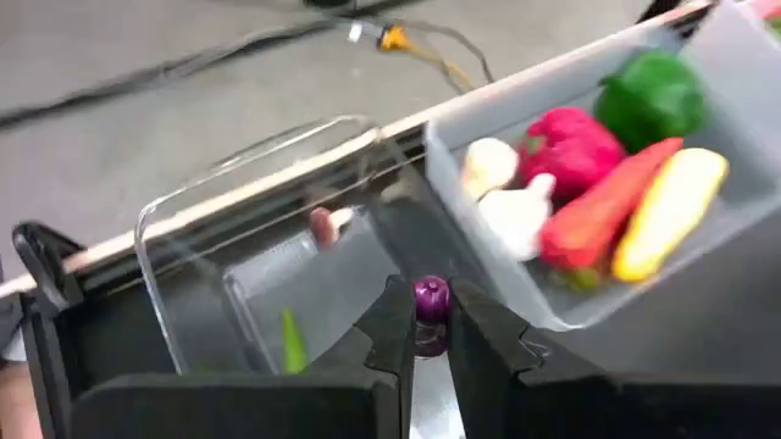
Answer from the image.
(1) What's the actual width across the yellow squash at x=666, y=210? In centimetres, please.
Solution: about 4.1 centimetres
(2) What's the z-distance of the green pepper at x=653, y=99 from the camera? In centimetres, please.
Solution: about 32.4 centimetres
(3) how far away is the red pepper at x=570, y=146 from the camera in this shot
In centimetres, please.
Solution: about 30.5 centimetres
